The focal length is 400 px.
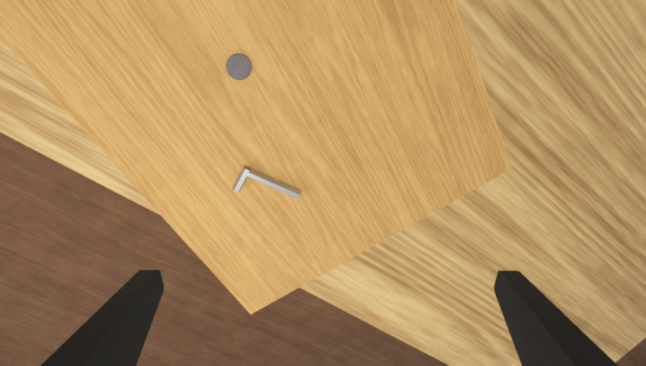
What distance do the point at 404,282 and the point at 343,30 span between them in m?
0.28

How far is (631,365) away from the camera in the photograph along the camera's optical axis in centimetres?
168.3

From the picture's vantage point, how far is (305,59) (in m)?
0.33

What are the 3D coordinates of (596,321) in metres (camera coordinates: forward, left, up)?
(0.544, -0.369, -0.187)

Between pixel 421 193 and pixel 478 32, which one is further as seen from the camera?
pixel 421 193

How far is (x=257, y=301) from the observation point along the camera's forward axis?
43.1 cm

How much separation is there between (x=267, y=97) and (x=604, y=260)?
1.493 ft

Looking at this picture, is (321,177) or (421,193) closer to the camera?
(321,177)

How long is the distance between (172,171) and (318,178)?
5.14 inches

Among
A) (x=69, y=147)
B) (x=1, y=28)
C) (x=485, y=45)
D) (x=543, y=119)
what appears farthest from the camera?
(x=543, y=119)

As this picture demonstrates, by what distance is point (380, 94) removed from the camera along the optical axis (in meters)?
0.36

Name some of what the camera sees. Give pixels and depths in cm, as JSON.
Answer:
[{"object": "hex key", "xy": [264, 181], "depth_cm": 36.6}, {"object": "coin", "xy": [238, 66], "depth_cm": 32.5}]

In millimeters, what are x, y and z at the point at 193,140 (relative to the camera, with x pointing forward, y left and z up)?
(346, 111, 36)

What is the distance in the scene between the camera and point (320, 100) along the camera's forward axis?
1.149ft

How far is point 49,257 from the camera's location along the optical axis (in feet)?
3.38

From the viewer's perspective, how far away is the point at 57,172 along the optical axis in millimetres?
943

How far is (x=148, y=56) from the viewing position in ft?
1.02

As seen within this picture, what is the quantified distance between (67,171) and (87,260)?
9.89 inches
